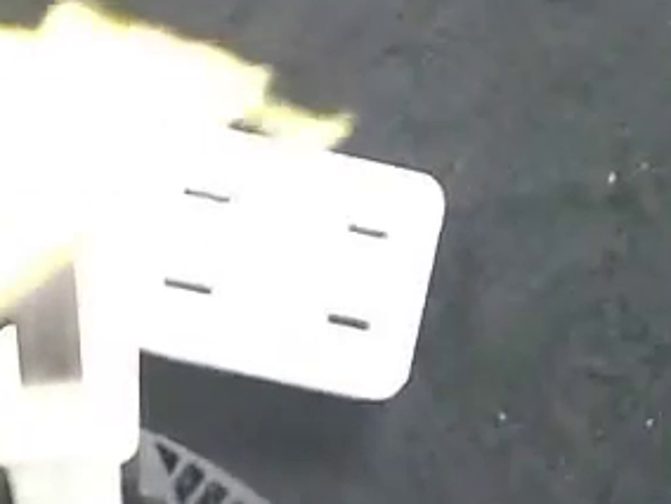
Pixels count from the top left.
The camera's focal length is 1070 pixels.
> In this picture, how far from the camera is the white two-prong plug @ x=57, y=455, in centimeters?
around 10.2 centimeters
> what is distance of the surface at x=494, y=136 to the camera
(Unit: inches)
around 6.5 inches
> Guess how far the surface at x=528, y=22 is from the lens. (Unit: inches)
around 6.6 inches
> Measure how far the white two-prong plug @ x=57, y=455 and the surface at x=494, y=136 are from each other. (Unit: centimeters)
around 8.9 centimeters
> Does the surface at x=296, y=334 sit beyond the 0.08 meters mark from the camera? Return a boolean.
true
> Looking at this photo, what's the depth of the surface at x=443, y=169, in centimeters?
around 16.3 centimeters
